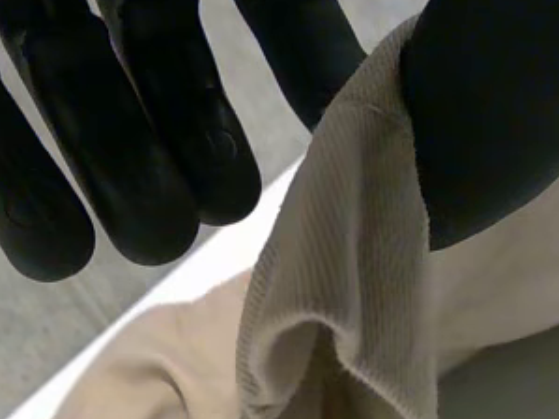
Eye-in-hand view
Which of the spot at <475, 367> and the spot at <240, 92> is at the greater distance from the camera? -> The spot at <240, 92>
What is the depth value of the spot at <257, 98>? -> About 0.783 m
Give the depth of the spot at <34, 390> relative to the camera. -> About 0.635 m
Tell me if the spot at <229, 259> is beyond 0.29 m from the camera. Answer yes or no. -> Yes
What's the distance to the spot at <273, 130> from the camera position? -> About 0.796 m
